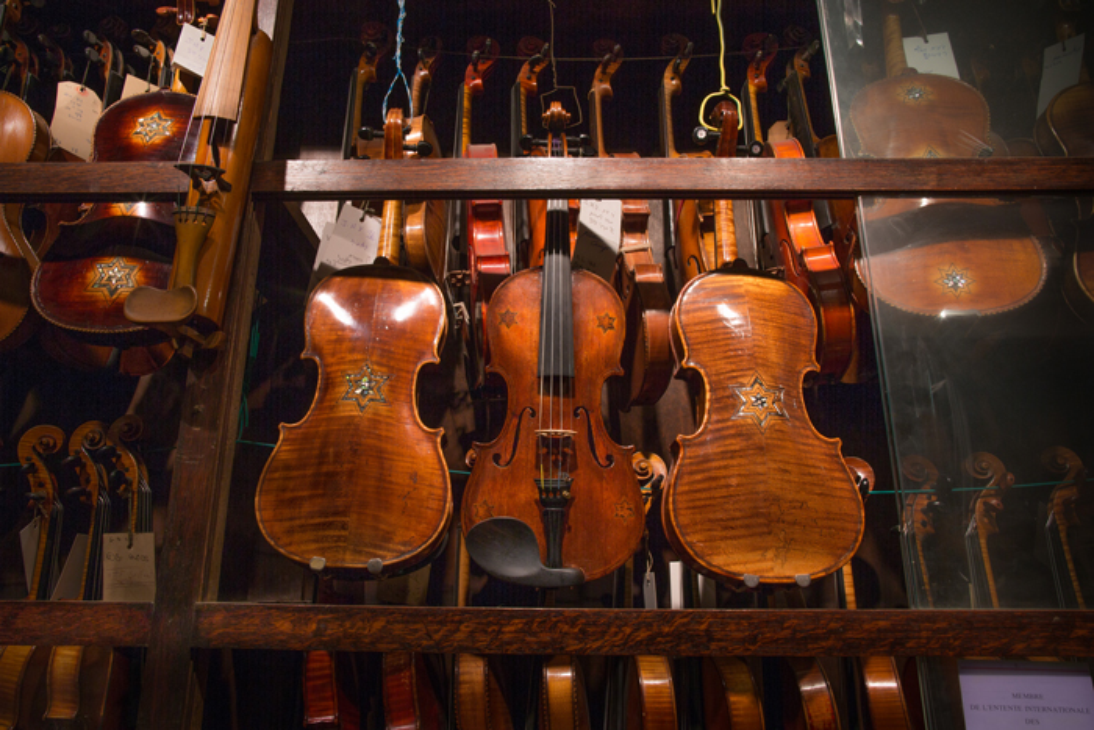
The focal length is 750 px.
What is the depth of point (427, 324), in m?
0.95
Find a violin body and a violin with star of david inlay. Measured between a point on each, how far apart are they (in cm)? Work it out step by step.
Violin body: at (361, 430), depth ~ 86.6 cm
Violin with star of david inlay: at (755, 436), depth ~ 86.1 cm
Difference in the image plane ~ 45.1 cm
Depth difference = 86.6 - 86.1 = 0.5 cm
Straight-line distance = sqrt(difference in the image plane**2 + depth difference**2) = sqrt(45.1**2 + 0.5**2) = 45.1 cm
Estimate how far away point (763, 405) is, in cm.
88.1
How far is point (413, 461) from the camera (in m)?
0.85
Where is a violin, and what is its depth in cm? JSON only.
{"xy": [555, 425], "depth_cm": 91.3}
